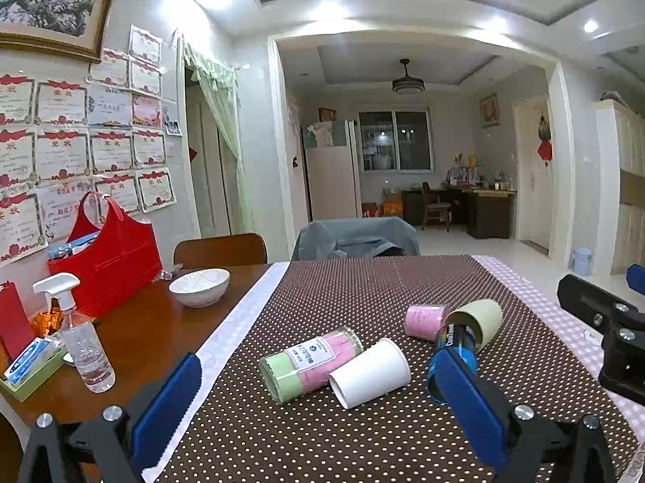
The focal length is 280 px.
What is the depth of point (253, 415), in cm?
32.7
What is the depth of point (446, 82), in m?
3.674
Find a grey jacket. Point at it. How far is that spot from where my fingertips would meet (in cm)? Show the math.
Where the fingertips would meet: at (316, 345), depth ~ 13.1 cm
Grey jacket: at (356, 238), depth ~ 111.8 cm
Ahead = object depth - fingertip depth = 111.8 - 13.1 = 98.7 cm
Right of the fingertips ~ 16.1 cm
Down from the fingertips ~ -16.9 cm
Distance = sqrt(ahead**2 + right**2 + down**2) = sqrt(98.7**2 + 16.1**2 + (-16.9)**2) = 101.4 cm
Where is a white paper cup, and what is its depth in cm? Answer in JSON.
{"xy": [370, 379], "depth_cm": 31.6}
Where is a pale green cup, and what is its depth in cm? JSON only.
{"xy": [475, 321], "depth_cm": 35.9}
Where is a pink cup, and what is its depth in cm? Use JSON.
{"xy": [425, 321], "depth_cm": 42.5}
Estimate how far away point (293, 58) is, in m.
2.721
